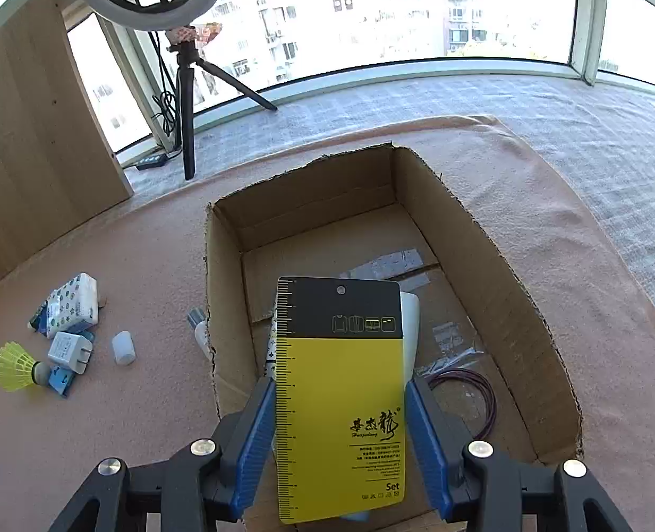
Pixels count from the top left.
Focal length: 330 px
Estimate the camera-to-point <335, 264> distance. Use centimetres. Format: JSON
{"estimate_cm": 26.6}
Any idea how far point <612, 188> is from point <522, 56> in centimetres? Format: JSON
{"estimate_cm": 43.7}
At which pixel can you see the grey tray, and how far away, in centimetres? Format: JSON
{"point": null, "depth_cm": null}
